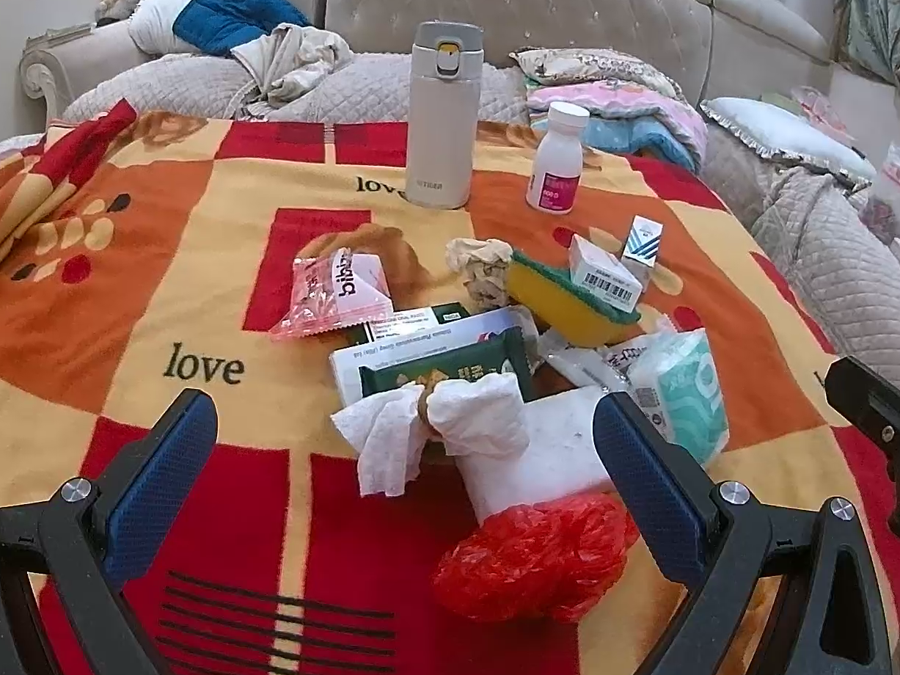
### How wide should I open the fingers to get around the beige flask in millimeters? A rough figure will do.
The beige flask: about 60 millimetres.

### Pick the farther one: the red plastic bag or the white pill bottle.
The white pill bottle is the more distant one.

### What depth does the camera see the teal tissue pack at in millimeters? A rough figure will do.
Approximately 200 millimetres.

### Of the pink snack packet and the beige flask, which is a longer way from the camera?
It's the beige flask.

